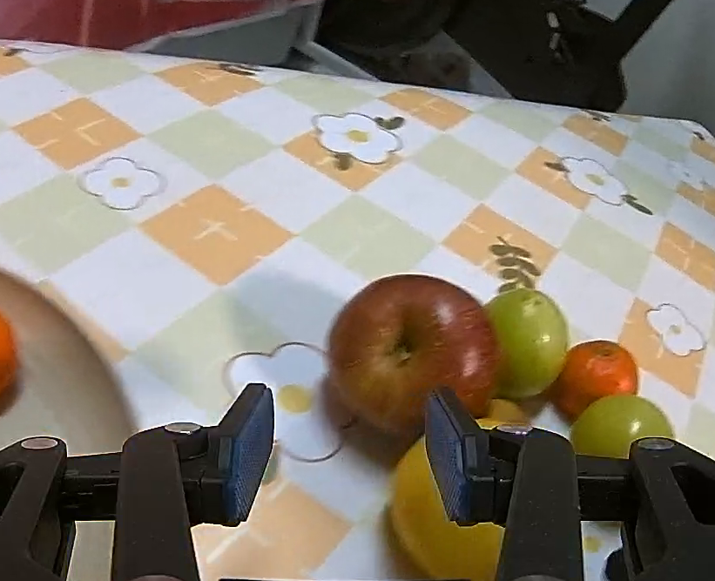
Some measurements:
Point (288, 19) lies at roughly 125.6 centimetres from the camera.
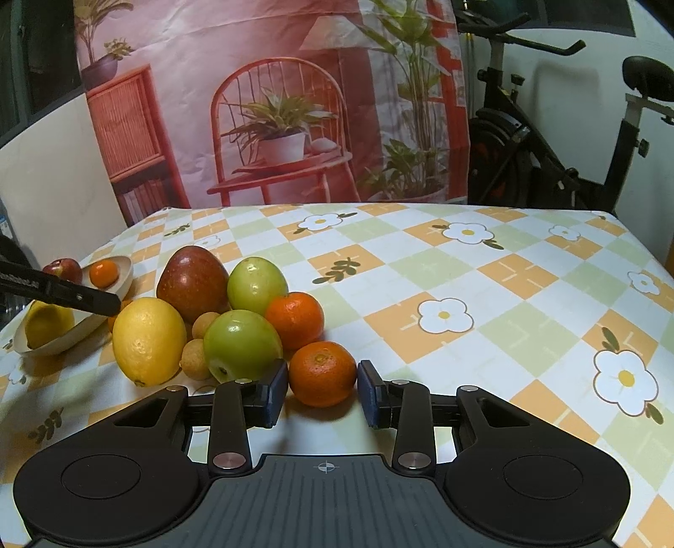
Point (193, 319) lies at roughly 22.4 centimetres from the camera.
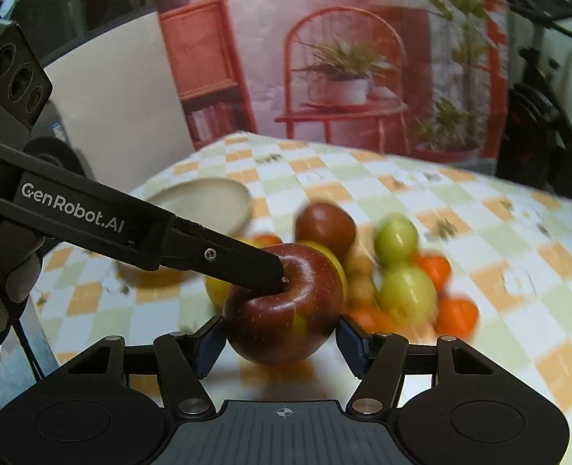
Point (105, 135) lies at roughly 109.9 centimetres from the camera.
